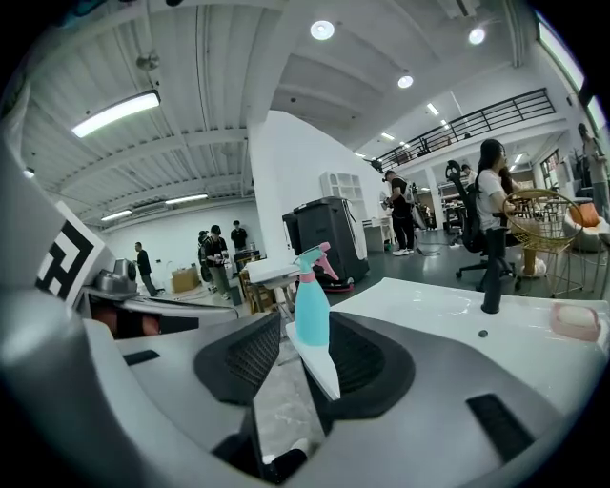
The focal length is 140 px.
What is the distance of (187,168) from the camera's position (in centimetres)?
241.8

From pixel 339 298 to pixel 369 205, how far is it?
9.462ft

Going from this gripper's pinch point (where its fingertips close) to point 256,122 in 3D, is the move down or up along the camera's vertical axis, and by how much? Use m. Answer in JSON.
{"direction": "up", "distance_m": 1.665}

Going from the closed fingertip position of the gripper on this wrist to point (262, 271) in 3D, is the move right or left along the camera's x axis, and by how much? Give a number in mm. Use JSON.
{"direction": "left", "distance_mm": 283}

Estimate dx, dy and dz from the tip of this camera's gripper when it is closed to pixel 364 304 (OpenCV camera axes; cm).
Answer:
(18.1, 12.7, 26.7)

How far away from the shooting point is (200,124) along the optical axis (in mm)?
1511

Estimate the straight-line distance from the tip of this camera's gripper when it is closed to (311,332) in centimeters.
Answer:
19.4

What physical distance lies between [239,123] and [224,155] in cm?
92.8

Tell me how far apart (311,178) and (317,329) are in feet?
9.742

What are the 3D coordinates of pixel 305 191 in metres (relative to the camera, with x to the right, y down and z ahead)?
(0.040, -0.995, 2.747)

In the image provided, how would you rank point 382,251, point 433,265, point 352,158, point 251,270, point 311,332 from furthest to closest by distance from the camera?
point 352,158 → point 382,251 → point 433,265 → point 251,270 → point 311,332

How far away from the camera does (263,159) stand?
1.599 meters

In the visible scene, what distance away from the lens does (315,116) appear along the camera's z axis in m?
4.720

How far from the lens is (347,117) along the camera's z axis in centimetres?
495.1

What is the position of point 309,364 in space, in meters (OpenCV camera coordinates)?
(0.010, 0.221, 0.212)

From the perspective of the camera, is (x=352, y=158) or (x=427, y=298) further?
(x=352, y=158)

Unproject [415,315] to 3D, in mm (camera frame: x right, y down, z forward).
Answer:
(258, 170, 262)

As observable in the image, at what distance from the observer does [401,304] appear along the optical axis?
319mm

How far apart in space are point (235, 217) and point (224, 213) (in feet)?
1.394

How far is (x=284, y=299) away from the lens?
1.712 m

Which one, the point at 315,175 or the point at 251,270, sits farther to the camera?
the point at 315,175

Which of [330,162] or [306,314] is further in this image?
[330,162]

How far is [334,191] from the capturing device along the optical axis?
2.824 meters

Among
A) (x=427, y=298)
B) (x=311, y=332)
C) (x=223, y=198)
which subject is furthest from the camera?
(x=223, y=198)

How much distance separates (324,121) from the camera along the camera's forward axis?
202.67 inches

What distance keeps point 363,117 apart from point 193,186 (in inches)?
277.01

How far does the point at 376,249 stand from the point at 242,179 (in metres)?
3.592
